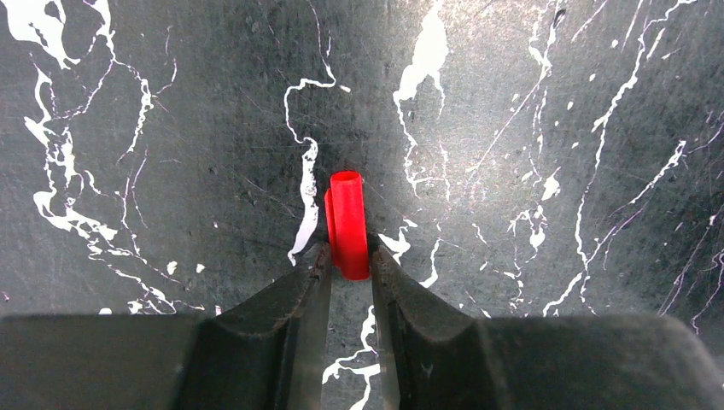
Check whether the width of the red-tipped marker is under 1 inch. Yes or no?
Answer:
Yes.
